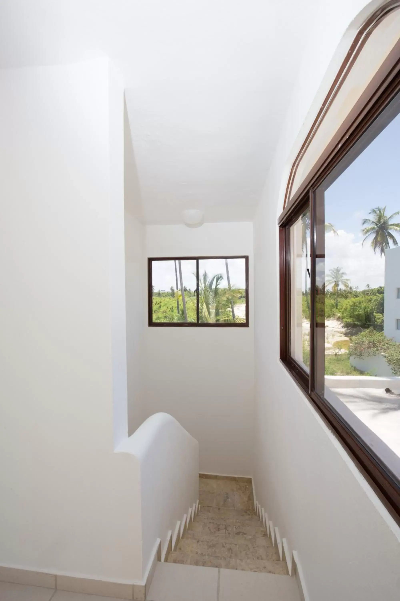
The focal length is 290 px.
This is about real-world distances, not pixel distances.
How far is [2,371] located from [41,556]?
0.93 meters

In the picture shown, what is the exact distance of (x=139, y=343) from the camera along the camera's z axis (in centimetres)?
394

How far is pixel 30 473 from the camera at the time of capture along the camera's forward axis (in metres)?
1.42

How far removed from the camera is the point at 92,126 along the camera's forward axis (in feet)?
4.39

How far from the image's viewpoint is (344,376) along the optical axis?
3.53 feet

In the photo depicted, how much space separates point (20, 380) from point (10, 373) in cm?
6

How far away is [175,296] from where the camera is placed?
415cm

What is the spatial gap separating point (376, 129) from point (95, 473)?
175 centimetres

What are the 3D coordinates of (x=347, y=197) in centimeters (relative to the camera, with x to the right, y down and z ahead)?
(53, -37, 103)

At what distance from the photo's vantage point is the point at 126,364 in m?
1.51

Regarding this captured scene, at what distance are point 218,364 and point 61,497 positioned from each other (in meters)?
2.82

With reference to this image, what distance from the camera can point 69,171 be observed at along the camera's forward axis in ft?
4.43

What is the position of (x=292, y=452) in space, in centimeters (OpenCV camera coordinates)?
(54, 88, 166)

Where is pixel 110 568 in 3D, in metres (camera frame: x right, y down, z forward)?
(-0.43, 1.28, 1.37)

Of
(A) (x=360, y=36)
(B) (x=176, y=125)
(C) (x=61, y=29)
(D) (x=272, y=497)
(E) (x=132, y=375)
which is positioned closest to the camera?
(A) (x=360, y=36)

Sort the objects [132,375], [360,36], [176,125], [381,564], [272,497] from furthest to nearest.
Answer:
[132,375], [272,497], [176,125], [360,36], [381,564]

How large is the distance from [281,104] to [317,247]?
0.89 meters

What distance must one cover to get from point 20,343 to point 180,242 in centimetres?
295

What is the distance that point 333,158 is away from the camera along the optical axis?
1.07 metres

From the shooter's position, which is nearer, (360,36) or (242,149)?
(360,36)

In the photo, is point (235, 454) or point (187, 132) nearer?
point (187, 132)

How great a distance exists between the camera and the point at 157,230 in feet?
13.6

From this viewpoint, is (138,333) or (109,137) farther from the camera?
(138,333)
